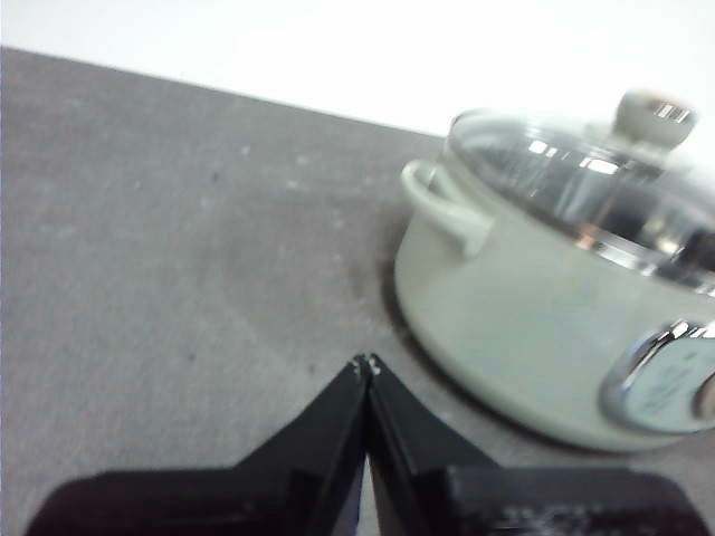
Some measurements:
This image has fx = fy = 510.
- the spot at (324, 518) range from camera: 7.8 cm.
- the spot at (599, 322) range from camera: 26.0 cm.
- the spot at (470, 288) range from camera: 30.2 cm.
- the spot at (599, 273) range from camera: 25.2 cm.
